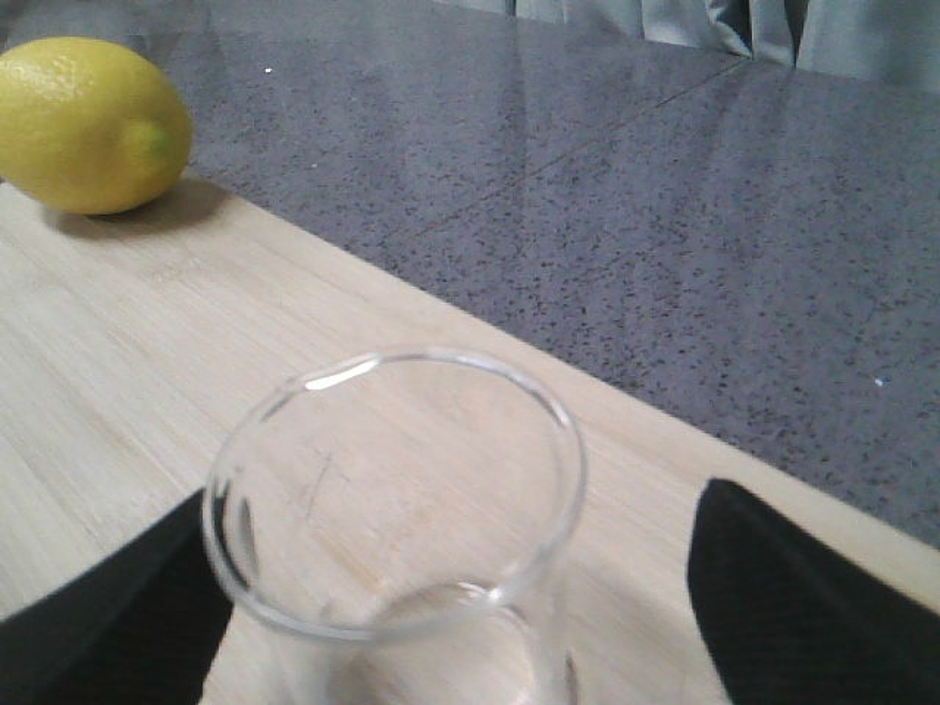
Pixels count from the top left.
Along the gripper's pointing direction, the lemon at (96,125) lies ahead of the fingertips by 16.0 centimeters.
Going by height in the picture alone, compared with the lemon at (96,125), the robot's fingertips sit lower.
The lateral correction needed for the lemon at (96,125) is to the left.
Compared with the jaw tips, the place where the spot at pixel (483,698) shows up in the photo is lower.
